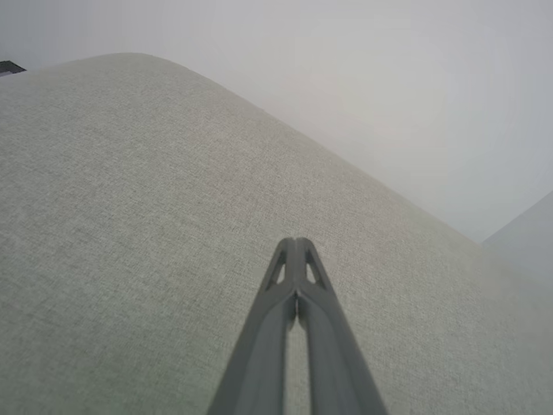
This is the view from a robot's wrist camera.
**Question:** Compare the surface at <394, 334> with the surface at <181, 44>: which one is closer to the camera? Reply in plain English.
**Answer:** The surface at <394, 334> is closer.

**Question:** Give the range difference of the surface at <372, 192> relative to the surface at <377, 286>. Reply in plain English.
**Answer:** The surface at <372, 192> sits 14.0 centimeters further back.

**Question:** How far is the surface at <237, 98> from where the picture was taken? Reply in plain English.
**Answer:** 45.6 centimeters or so.

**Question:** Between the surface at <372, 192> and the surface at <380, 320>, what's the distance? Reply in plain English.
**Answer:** My estimate is 21.0 centimeters.

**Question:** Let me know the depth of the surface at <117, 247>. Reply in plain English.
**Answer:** 19.2 centimeters.

